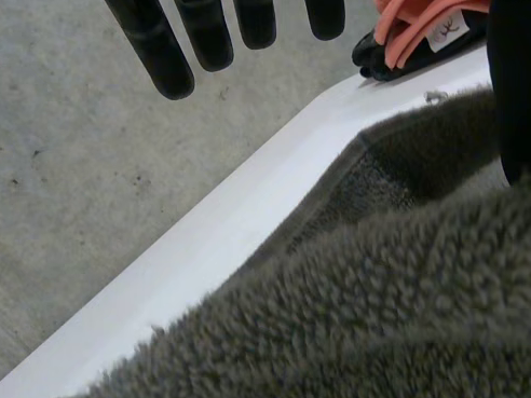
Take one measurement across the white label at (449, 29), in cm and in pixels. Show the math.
Actual size ≈ 4.5 cm
Endpoints: (428, 43), (464, 20)
Apparent size = sqrt((464 - 428)^2 + (43 - 20)^2) = 43 px
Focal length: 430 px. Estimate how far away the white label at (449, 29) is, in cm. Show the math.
Distance from the camera = focal length * actual size / apparent size = 430 * 4.5 / 43 = 45.0 cm
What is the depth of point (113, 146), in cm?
54.2
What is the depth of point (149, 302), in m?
0.348
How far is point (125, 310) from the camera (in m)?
0.364
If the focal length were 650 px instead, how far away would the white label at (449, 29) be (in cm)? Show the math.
Distance from the camera = focal length * actual size / apparent size = 650 * 4.5 / 43 = 68.0 cm
